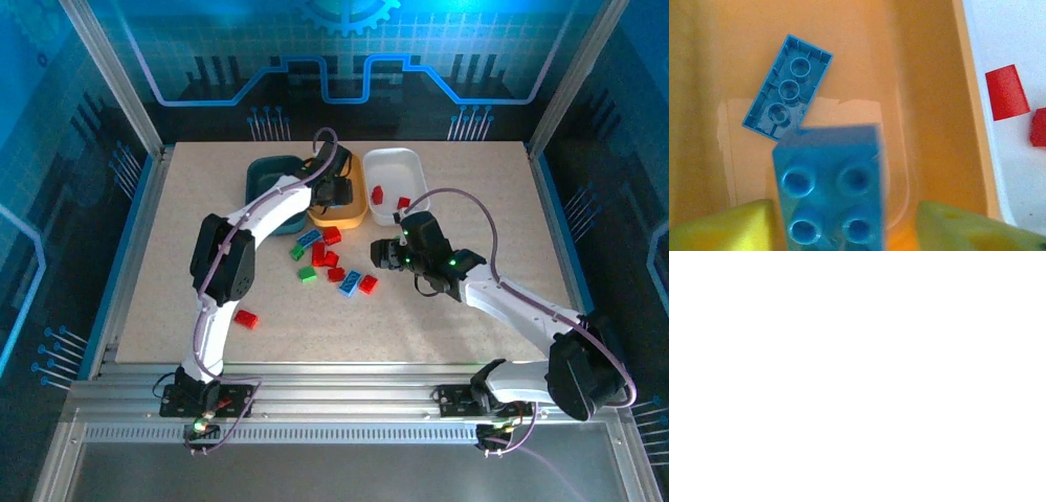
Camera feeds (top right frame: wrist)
> How far does the light blue lego seen at (828, 206) sit from the gripper fingertips in centimeters?
1.5 cm
> Which way is the orange-yellow tray seen at (924, 89) from the hand, and how far along each of the hand's axes?
(1) right by 5.3 cm; up by 0.6 cm; forward by 10.5 cm
(2) left by 5.3 cm; up by 0.6 cm; forward by 10.5 cm
(1) right by 5.3 cm; up by 0.6 cm; forward by 10.5 cm
